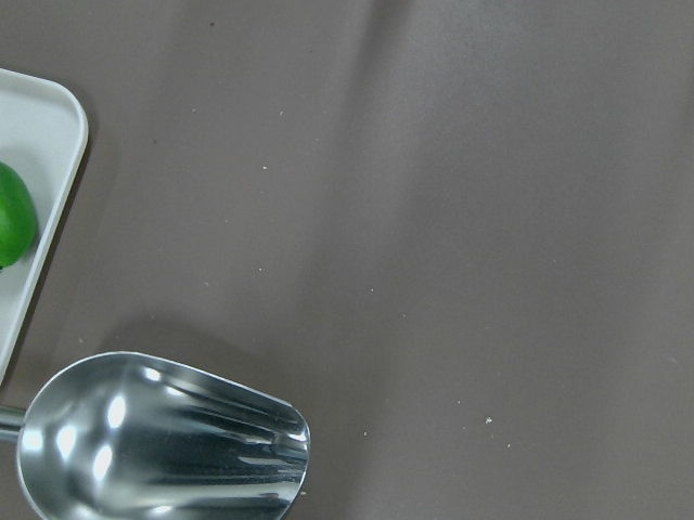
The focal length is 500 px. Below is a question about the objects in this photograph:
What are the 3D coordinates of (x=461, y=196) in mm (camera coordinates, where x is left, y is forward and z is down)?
(-68, 302, -37)

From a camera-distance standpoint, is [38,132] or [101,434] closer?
[101,434]

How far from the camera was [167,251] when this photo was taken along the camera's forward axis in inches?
12.28

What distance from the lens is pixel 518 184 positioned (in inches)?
11.82

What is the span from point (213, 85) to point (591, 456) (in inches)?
12.51

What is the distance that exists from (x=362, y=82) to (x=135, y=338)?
212mm

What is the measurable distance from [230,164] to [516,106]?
0.591 feet

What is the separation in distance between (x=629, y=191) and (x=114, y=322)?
0.32 meters

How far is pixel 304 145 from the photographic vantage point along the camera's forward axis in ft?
1.03

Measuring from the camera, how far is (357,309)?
0.980 feet

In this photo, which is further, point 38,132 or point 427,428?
point 38,132

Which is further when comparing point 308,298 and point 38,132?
point 38,132

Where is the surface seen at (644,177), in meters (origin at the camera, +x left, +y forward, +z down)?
(-0.175, 0.295, -0.048)

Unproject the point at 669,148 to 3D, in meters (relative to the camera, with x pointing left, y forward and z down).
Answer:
(-0.190, 0.296, -0.065)

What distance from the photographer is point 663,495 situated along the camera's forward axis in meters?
0.27

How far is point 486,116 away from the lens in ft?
1.01

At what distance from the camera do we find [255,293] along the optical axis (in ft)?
1.00

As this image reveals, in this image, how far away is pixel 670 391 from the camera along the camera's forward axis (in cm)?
28.0

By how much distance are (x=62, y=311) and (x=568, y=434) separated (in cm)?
31.1

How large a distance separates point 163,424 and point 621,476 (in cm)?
25.5

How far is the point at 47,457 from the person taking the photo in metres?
0.26
